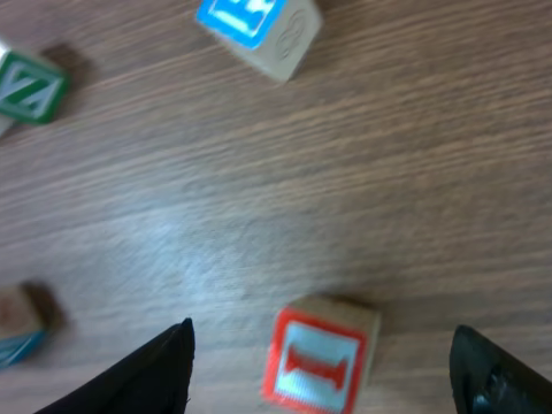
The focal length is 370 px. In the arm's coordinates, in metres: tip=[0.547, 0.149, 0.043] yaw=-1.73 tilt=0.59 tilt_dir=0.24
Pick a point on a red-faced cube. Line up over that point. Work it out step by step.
Red-faced cube: pixel (327, 328)
Spot straight below the gripper: (337, 327)
Offset right in the picture ≈ -0.003 m
Offset up in the picture ≈ 0.000 m
Picture right, in the arm's axes = (cos(yaw), sin(yaw)) = (cos(-1.73), sin(-1.73)) = (-0.159, -0.987)
Picture up, in the arm's axes = (-sin(yaw), cos(yaw)) = (0.987, -0.159)
Move = offset right × picture right + offset up × picture up = -0.003 × (-0.159, -0.987) + 0.000 × (0.987, -0.159) = (0.000, 0.003) m
New position = tip + move = (0.547, 0.149) + (0.000, 0.003) = (0.547, 0.152) m
Distance to move = √(0.000² + 0.003²) = 0.003 m
Already lined up (within 0.02 m)? 0.003 < 0.02, so yes
